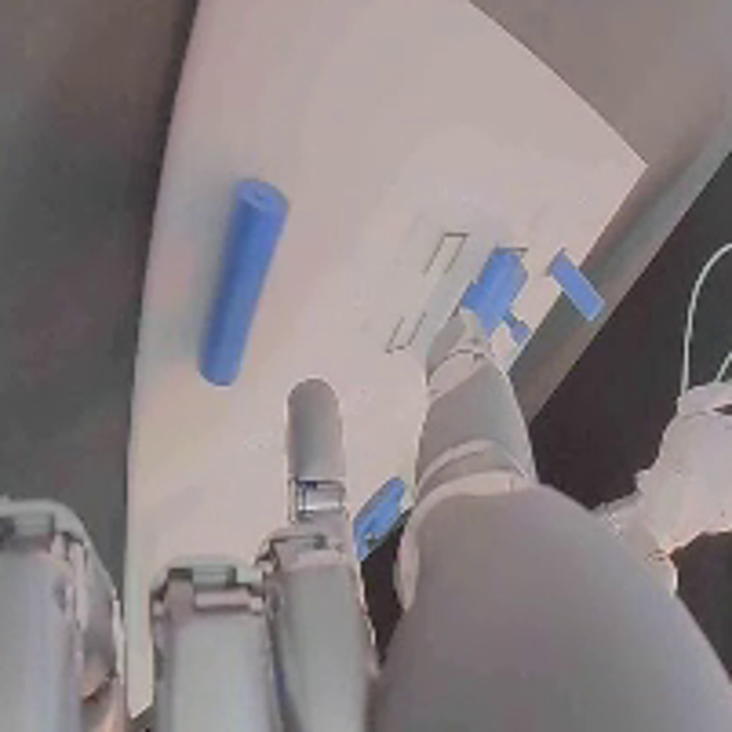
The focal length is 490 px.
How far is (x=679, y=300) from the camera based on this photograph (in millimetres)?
692

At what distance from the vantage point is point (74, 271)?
111 mm

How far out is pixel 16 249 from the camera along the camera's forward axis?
0.314 ft

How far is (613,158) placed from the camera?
0.301 metres

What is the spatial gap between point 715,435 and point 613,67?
0.285 m

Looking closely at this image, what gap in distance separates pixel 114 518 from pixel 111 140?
0.117 m

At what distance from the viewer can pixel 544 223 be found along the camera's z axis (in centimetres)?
28.6

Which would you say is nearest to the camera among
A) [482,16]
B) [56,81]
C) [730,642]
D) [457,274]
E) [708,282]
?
[56,81]

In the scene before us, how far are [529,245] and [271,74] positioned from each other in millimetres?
210

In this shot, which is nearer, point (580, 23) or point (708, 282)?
point (580, 23)

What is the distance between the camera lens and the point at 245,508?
9.57 inches

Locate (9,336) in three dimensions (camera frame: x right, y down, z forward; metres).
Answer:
(-0.085, -0.010, 0.104)

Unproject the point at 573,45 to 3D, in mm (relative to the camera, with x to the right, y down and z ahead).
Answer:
(84, -115, 192)

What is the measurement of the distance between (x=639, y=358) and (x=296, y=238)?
2.428 ft

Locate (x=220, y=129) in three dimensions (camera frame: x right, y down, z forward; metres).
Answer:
(-0.035, -0.047, 0.116)

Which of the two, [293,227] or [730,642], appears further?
[730,642]

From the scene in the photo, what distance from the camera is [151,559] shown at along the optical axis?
20.2cm

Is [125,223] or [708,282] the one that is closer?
[125,223]

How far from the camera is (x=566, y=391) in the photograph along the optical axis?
813 mm

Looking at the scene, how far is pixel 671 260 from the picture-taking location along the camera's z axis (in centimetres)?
69.3

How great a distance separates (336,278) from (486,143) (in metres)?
0.076

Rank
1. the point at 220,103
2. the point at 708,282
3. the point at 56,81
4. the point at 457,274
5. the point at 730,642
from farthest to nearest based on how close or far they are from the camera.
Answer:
the point at 730,642 → the point at 708,282 → the point at 457,274 → the point at 220,103 → the point at 56,81
